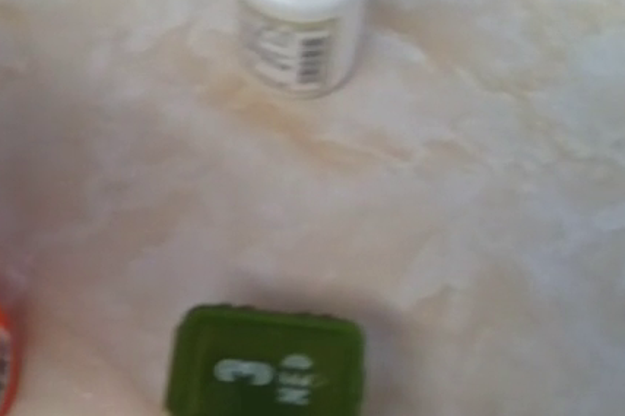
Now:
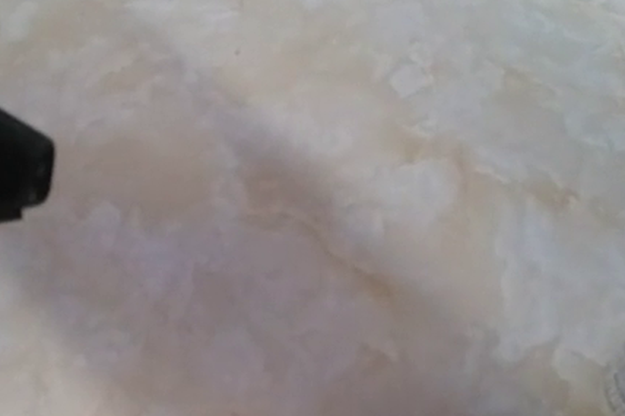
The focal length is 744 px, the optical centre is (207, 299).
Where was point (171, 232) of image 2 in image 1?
out of view
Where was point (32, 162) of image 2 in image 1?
moved
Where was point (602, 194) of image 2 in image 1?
out of view
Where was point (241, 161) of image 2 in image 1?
out of view
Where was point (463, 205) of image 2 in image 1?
out of view
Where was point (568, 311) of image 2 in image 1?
out of view
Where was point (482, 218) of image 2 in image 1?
out of view
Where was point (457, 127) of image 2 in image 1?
out of view
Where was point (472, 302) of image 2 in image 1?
[101, 6]
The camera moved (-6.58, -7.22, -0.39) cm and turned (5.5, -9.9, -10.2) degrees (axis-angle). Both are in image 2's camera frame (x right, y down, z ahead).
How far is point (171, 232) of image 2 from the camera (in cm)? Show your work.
Same point in image 1: out of view, so can't triangulate
Depth by eye ~ 26.6 cm
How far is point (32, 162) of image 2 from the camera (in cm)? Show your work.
Same point in image 1: it moved, so can't triangulate
Depth by eye ~ 15.0 cm
